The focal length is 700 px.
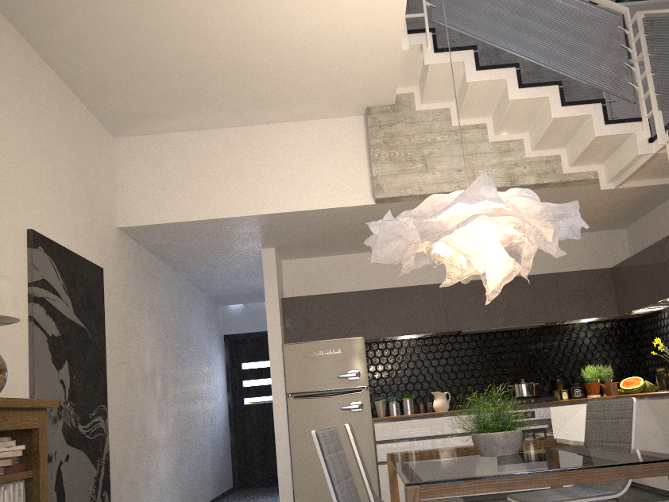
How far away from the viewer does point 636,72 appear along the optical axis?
204 inches

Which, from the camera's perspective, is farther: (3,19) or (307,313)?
(307,313)

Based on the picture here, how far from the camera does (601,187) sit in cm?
588

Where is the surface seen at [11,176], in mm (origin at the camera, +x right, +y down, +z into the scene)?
(-1930, -441, 4292)

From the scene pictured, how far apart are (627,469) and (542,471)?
32cm

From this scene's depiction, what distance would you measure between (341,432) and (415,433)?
0.75 metres

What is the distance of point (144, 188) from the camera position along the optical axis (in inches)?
246

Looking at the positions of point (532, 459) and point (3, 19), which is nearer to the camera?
point (532, 459)

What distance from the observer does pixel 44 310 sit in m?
4.46

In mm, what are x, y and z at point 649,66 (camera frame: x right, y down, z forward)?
(2215, -1297, 4966)

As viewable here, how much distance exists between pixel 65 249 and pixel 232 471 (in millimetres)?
6206

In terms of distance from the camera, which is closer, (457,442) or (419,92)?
(419,92)

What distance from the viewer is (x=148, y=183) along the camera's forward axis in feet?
20.5

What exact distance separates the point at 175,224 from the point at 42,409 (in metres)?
2.98

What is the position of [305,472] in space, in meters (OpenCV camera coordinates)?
(-0.28, 2.16, 6.77)

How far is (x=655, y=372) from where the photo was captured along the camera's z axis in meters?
7.33

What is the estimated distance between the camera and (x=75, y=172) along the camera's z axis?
534 centimetres

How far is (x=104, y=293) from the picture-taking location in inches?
223

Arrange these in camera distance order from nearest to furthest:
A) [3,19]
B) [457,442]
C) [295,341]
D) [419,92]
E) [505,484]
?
[505,484]
[3,19]
[419,92]
[457,442]
[295,341]

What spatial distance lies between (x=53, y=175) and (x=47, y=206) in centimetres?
27

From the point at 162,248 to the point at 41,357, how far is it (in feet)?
8.97

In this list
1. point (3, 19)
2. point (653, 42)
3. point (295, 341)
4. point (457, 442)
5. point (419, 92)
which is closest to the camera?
point (3, 19)

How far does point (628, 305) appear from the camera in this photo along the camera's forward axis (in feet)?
23.2
